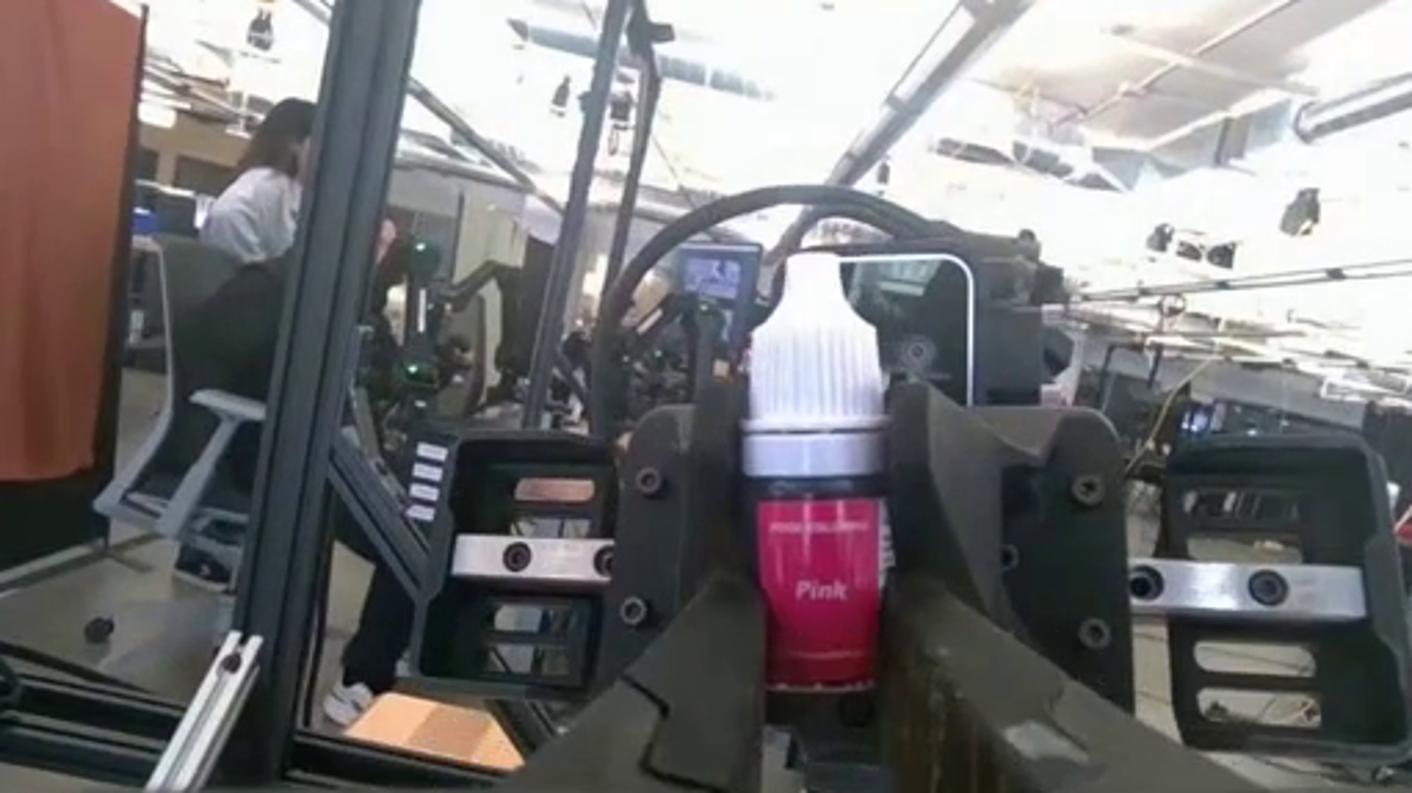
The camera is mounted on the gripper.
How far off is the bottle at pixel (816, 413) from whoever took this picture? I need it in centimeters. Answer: 9.9cm
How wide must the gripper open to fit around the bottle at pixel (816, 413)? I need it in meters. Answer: 0.015m
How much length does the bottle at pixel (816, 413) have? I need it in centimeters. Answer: 4.9cm
